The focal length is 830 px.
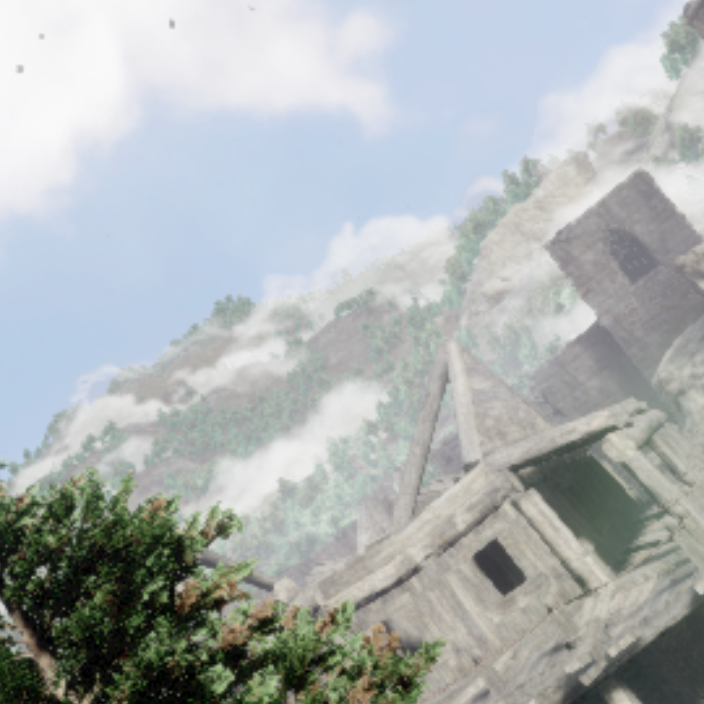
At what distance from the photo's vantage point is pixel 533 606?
49.7 ft

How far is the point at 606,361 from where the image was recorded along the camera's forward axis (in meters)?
41.2

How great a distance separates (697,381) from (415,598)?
14.3 m

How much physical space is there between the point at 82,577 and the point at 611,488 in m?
18.6

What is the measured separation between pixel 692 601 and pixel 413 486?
8.08 m

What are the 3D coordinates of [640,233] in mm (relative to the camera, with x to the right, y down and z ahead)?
(13835, -5754, 38882)

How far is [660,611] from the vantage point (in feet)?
39.4

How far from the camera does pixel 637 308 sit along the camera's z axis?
128ft

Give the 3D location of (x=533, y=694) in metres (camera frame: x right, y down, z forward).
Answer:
(2.77, 5.12, 12.75)

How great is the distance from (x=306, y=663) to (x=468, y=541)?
9.94 meters

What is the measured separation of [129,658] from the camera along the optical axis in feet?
19.9

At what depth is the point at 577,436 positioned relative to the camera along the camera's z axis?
48.2 ft

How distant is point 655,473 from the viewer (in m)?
14.4

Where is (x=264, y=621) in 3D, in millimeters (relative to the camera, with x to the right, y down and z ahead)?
(-743, 2353, 7551)

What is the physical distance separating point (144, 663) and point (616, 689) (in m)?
8.69

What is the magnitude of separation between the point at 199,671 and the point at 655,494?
1040 centimetres

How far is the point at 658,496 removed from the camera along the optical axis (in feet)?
46.9

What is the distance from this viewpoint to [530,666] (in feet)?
44.4
